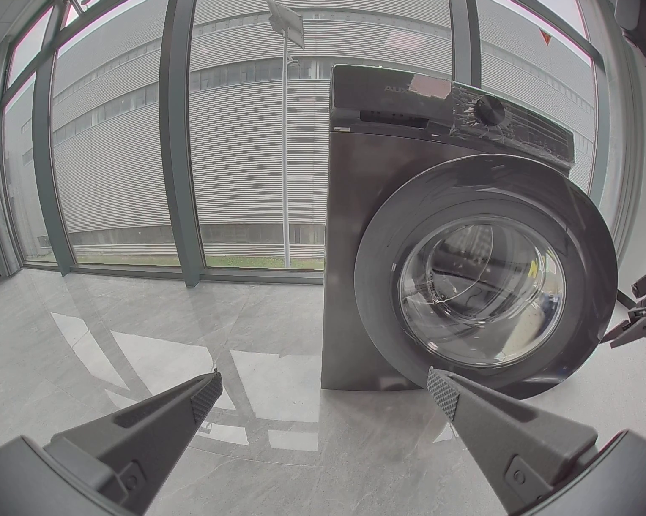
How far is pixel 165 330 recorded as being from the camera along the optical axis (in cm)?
84.2

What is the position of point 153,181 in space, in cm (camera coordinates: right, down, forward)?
(-100.3, -46.4, 106.8)

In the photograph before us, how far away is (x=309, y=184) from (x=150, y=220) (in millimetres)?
1040

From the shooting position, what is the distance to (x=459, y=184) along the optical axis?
1.141 feet

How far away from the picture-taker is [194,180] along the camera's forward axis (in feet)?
3.60

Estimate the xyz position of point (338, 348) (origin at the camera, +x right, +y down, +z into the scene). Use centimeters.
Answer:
(4.2, 23.5, 54.6)

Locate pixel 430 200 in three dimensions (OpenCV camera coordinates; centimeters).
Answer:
(19.2, -10.3, 36.5)

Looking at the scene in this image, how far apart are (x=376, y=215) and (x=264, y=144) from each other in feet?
3.03

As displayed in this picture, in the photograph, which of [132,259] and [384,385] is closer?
[384,385]

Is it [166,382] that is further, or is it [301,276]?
[301,276]

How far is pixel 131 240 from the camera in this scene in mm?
1225

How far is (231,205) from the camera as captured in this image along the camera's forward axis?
116.3 centimetres

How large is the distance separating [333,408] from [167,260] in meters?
1.36

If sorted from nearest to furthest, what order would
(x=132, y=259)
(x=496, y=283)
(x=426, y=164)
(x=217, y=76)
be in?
(x=426, y=164) < (x=496, y=283) < (x=217, y=76) < (x=132, y=259)

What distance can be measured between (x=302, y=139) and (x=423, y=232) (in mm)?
878

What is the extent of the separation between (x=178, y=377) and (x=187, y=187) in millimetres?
961

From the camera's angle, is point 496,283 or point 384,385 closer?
point 496,283

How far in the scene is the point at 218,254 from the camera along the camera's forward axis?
1284mm

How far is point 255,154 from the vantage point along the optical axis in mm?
1051

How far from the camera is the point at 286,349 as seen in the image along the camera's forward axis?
0.81 metres

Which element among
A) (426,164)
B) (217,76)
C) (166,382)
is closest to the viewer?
(426,164)

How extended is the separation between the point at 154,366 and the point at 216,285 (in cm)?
62.6

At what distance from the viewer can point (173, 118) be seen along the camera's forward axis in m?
0.86
